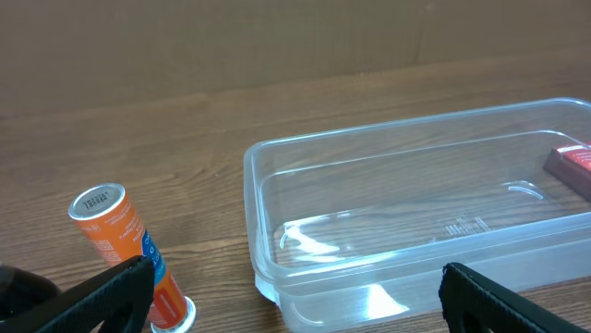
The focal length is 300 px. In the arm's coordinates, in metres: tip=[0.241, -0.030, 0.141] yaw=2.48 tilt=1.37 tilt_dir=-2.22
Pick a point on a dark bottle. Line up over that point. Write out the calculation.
Dark bottle: at (28, 289)
Going straight down, the gripper lands: below the image
Error right in the image ≈ -0.176 m
Error up in the image ≈ 0.047 m
Image right, in the arm's axes = (cos(yaw), sin(yaw)) = (cos(2.48), sin(2.48)) = (-0.789, 0.614)
Image up, in the arm's axes = (-sin(yaw), cos(yaw)) = (-0.614, -0.789)
Move = error right * image right + error up * image up = -0.176 * (-0.789, 0.614) + 0.047 * (-0.614, -0.789) = (0.110, -0.145) m
Goal = tip + move = (0.241, -0.030) + (0.110, -0.145) = (0.351, -0.175) m
Length of the move = sqrt(0.110^2 + (-0.145)^2) = 0.182 m
Already lined up (within 0.02 m)? 0.182 >= 0.02, so no
